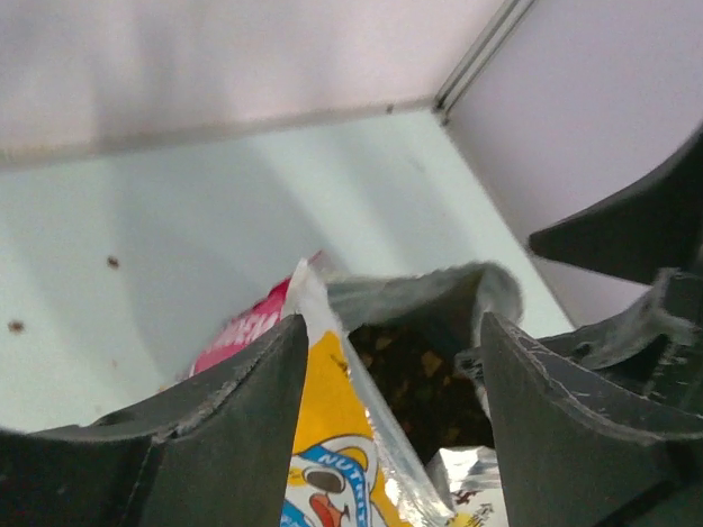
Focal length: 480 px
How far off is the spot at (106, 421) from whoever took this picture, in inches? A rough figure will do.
3

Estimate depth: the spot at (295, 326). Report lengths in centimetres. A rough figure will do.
14

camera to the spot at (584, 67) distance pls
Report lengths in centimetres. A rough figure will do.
64

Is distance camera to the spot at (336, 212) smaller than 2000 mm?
yep

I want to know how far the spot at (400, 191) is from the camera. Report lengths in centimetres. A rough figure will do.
68

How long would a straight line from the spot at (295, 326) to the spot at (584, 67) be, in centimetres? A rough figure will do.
67

